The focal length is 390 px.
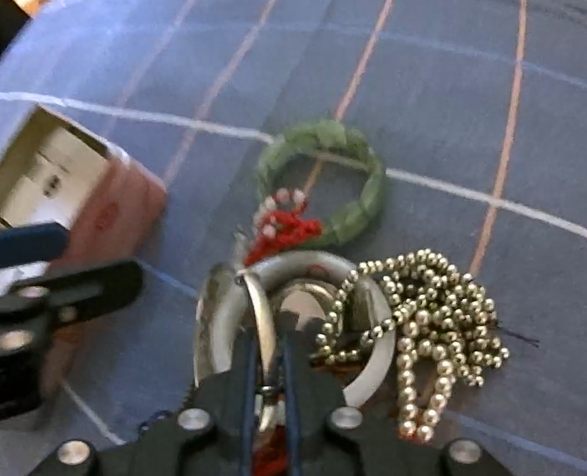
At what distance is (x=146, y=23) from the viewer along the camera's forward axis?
1.010 feet

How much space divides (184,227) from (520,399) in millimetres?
186

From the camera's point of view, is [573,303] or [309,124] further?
[309,124]

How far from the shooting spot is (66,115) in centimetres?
29.9

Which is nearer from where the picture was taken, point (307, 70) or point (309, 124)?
point (309, 124)

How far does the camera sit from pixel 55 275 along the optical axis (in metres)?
0.106

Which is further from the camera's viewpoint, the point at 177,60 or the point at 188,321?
the point at 177,60

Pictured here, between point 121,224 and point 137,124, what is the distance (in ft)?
0.313

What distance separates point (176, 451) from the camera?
0.066m

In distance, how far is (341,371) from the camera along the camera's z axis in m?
0.150

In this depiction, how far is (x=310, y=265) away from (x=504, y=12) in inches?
8.02

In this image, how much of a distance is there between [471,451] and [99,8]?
515 millimetres

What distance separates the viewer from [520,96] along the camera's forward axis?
172 mm

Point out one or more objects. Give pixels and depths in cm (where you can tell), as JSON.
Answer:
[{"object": "open pink box", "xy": [123, 206], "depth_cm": 19.6}, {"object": "green bangle", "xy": [326, 187]}, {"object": "white jade bangle", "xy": [313, 266]}, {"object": "thin silver bangle", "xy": [259, 314]}, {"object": "silver bead necklace", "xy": [434, 326]}]

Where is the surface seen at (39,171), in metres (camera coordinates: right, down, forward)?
(-0.212, -0.058, 0.274)

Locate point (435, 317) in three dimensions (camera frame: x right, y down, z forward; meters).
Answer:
(0.056, 0.031, 0.144)

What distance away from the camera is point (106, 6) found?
35.9 cm

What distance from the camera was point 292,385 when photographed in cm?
9.3
